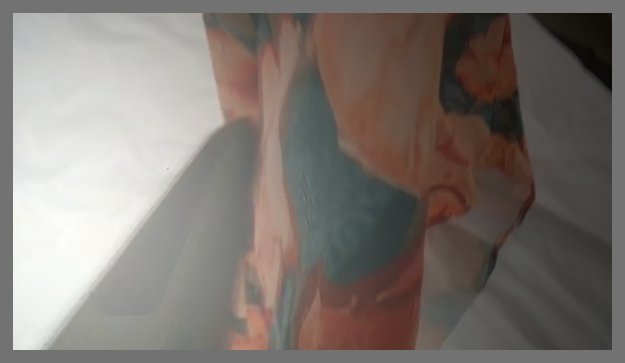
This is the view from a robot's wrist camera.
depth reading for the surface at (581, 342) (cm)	53.1
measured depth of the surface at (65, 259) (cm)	54.4
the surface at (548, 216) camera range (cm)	59.0
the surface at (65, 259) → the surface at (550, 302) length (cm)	43.2
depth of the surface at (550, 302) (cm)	54.8
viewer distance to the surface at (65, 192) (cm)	57.7
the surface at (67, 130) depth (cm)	60.4
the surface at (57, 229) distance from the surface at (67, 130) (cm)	10.1
